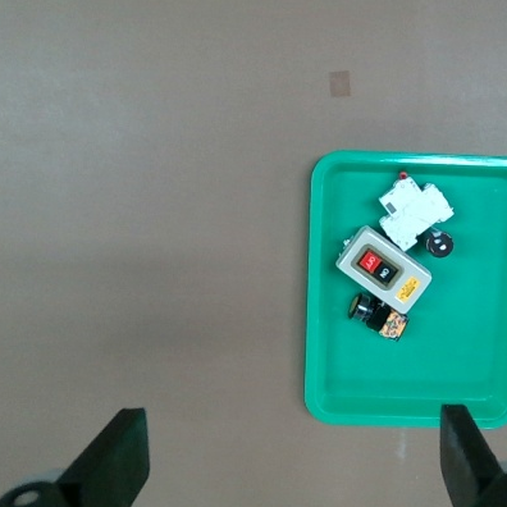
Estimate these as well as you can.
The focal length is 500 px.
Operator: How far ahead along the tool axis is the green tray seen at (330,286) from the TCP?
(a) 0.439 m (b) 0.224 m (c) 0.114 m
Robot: a
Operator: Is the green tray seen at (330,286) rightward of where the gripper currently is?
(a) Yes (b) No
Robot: a
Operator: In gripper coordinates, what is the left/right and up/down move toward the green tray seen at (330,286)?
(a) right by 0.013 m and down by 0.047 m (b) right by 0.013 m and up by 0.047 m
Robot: a
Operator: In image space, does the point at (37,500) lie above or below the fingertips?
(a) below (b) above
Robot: a
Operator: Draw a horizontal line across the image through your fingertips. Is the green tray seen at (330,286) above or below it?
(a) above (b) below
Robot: a
